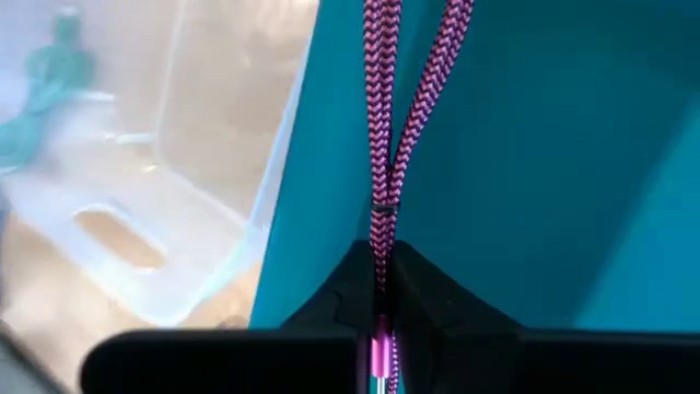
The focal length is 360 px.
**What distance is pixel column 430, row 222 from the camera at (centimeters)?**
I'd say 16.6 cm.

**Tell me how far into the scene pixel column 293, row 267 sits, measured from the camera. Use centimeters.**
I'd estimate 14.7 cm.

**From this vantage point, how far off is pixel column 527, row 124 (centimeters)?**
The depth is 14.3 cm.

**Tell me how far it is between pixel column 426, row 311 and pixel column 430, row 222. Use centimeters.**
Roughly 10.3 cm in a straight line.

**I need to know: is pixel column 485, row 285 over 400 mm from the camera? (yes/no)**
no

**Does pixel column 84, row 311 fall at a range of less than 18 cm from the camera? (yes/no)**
no

